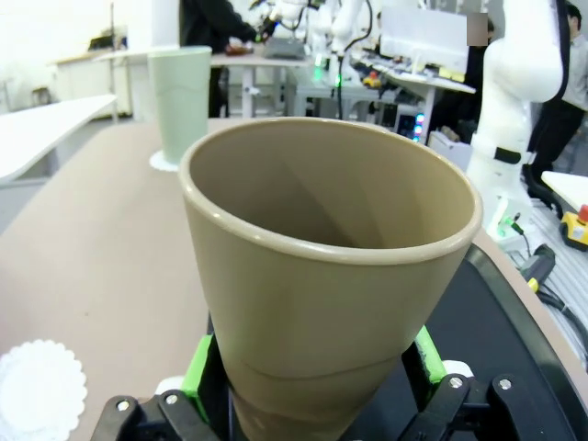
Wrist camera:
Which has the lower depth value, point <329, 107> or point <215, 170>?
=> point <215, 170>
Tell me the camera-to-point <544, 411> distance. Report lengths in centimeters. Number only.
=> 17
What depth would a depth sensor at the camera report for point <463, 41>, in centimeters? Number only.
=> 157
